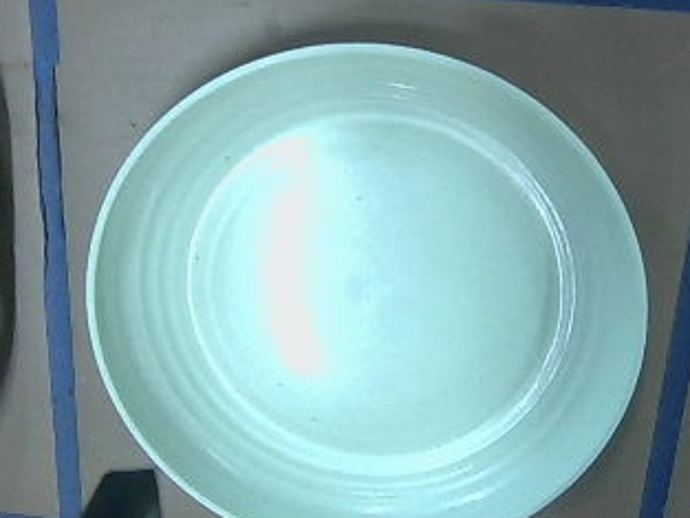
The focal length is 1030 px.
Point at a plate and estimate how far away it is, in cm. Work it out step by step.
Position in the image: (369, 278)
Opposite edges: (87, 300), (644, 300)
Size in the image = 644 − 87 = 557 px
Real size ≈ 19.5 cm
Depth = focal length × real size / size in the image = 1030 × 19.5 / 557 = 36.1 cm
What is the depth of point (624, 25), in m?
0.343
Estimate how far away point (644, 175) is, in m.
0.361
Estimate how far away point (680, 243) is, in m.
0.369
